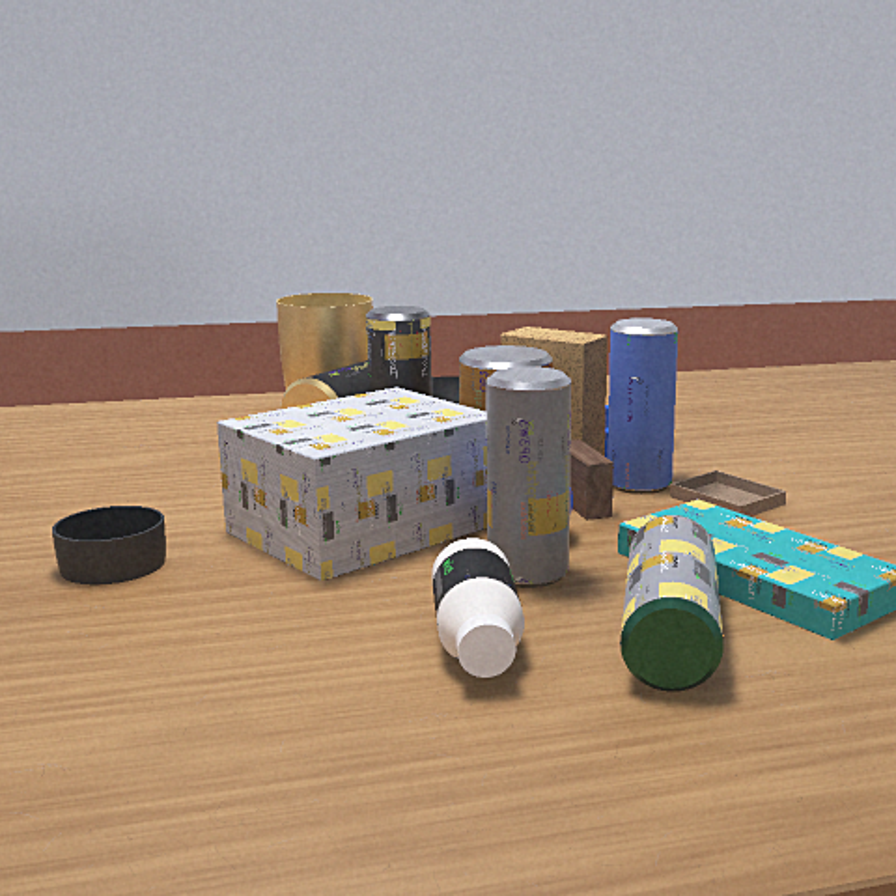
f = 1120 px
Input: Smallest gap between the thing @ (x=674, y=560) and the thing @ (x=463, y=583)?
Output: 0.053m.
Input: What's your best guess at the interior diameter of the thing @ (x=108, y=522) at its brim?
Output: 0.065m.
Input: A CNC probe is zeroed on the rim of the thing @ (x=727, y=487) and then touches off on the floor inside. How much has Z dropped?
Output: 0.010m.
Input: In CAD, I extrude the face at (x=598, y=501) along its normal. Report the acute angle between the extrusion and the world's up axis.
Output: 90°.
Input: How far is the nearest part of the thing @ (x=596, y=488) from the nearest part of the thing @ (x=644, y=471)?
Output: 0.026m.
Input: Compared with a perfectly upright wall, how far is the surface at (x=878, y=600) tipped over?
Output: 1°.
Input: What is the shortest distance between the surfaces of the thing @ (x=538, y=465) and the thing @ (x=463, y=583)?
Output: 0.029m.
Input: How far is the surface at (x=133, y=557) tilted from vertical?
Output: 3°.
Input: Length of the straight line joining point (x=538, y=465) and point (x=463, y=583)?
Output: 0.110m.
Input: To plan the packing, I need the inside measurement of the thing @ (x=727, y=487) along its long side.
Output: 0.068m.
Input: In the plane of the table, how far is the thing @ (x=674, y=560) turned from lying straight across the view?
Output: 79°.
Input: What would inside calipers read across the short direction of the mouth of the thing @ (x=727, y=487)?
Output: 0.052m.
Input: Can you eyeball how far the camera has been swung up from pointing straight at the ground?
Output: 74°.
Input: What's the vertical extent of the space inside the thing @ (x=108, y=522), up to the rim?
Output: 0.024m.
